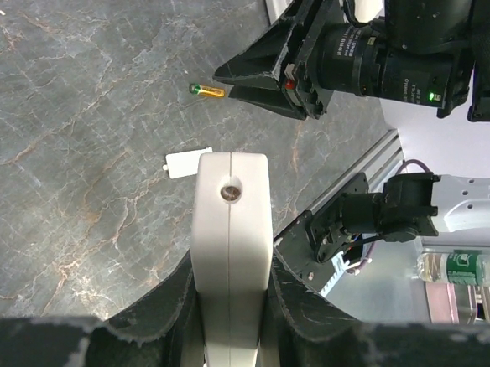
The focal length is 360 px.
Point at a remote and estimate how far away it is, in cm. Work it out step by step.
Location: (230, 218)
Opposite edges: (194, 277), (268, 277)
Span in the image = 268 - 194 = 74 px
Physical span ≈ 1.9 cm
Depth = focal length * physical span / span in the image = 360 * 1.9 / 74 = 9.2 cm
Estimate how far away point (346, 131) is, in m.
0.619
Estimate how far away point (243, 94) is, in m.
0.368
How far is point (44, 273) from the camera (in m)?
0.272
